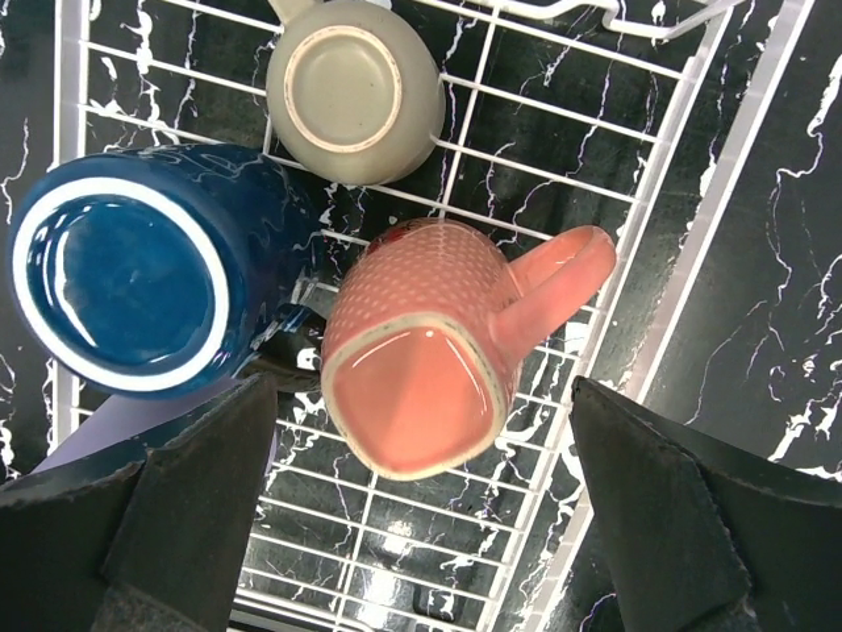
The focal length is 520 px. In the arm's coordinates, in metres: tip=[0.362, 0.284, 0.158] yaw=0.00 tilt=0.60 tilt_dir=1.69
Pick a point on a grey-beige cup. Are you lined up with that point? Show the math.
Grey-beige cup: at (353, 90)
Going straight down, the gripper lands at: (420, 388)
Gap right in the picture ≈ -0.025 m
Gap up in the picture ≈ 0.087 m
Picture right, in the arm's axes = (cos(yaw), sin(yaw)) = (cos(0.00), sin(0.00)) = (1.000, 0.000)
Picture up, in the arm's axes = (-sin(yaw), cos(yaw)) = (0.000, 1.000)
Move = gap right × picture right + gap up × picture up = -0.025 × (1.000, 0.000) + 0.087 × (0.000, 1.000) = (-0.025, 0.087) m
New position = tip + move = (0.362, 0.284) + (-0.025, 0.087) = (0.337, 0.371) m
Length of the move = √((-0.025)² + 0.087²) = 0.091 m
Lined up (within 0.02 m)? 0.091 ≥ 0.02, so no
